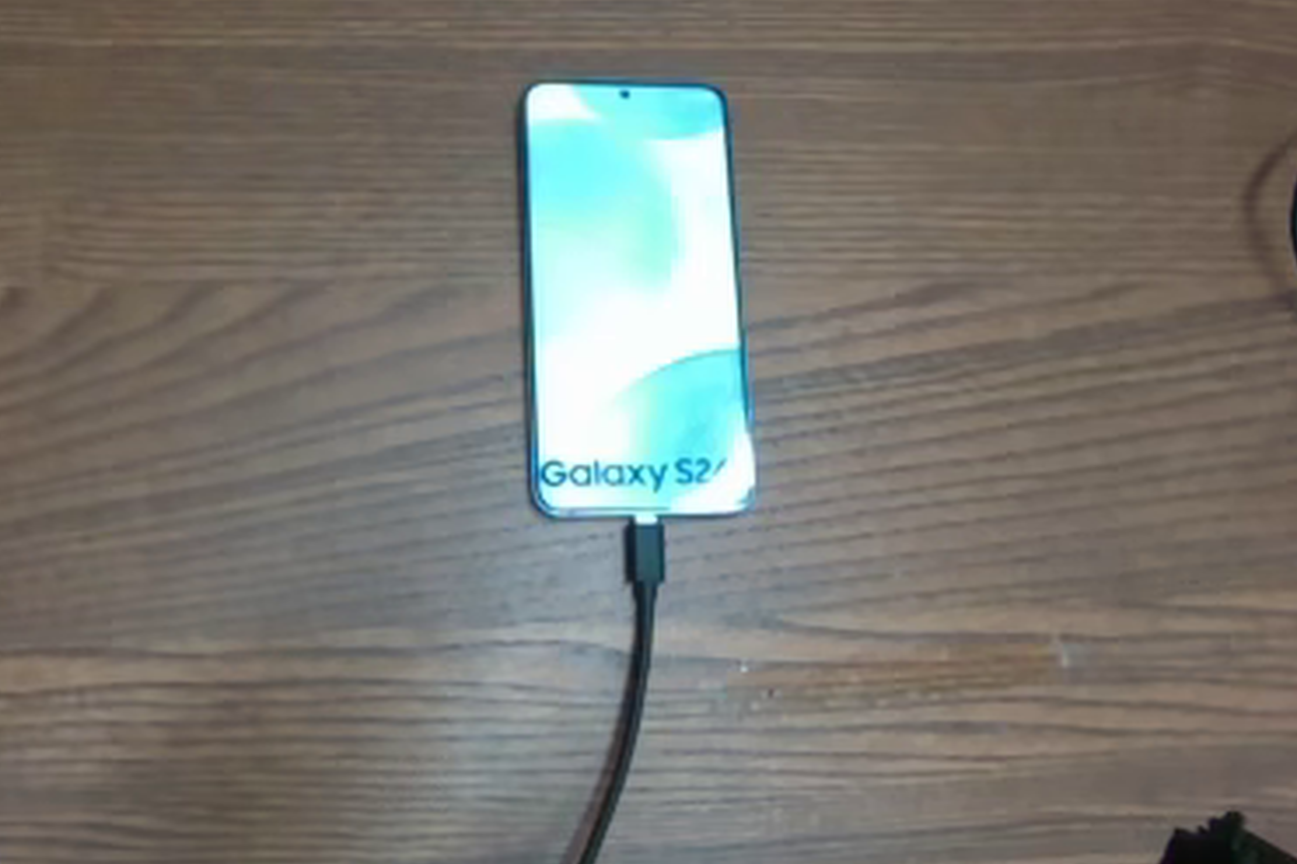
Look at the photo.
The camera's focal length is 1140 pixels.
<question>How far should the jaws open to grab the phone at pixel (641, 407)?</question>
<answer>~2.9 inches.</answer>
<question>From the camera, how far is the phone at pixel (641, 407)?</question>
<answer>~15.3 inches.</answer>
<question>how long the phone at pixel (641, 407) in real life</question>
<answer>~6.1 inches.</answer>
